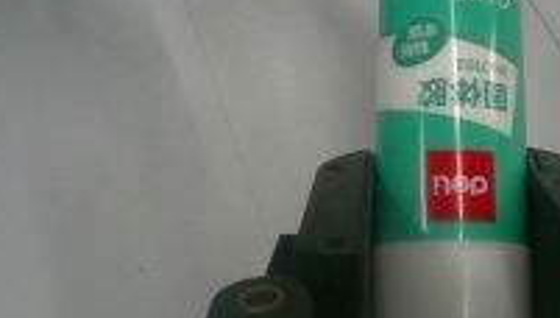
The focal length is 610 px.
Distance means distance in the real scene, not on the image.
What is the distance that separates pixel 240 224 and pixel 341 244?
95 millimetres

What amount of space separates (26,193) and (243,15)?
0.08m

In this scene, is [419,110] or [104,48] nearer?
[419,110]

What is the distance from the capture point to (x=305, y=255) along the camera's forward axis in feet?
0.23

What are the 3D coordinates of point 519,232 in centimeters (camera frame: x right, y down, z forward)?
(3.1, 1.0, 7.5)

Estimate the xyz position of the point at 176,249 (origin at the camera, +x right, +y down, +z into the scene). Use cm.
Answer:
(-2.6, 2.4, 16.6)

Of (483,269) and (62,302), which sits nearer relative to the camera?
(483,269)

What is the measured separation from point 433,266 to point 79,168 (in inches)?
5.25

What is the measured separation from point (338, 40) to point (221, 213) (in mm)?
59

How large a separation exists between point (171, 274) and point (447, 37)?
0.359 feet

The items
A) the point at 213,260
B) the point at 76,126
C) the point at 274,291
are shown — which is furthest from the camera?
the point at 76,126

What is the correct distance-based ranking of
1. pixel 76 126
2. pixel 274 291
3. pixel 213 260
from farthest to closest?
pixel 76 126 > pixel 213 260 > pixel 274 291

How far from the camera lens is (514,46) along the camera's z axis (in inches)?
3.15

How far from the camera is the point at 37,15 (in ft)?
0.68

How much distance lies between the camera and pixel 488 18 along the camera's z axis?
0.08 m

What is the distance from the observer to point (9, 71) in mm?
204

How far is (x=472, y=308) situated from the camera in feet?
0.23

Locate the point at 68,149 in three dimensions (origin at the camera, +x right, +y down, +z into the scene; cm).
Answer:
(-5.9, -0.3, 18.7)

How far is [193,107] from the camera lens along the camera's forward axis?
18.0cm

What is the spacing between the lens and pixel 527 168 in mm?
80

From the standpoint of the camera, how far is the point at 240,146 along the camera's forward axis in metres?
0.17

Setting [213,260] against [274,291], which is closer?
[274,291]

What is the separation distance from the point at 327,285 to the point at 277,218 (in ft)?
0.30
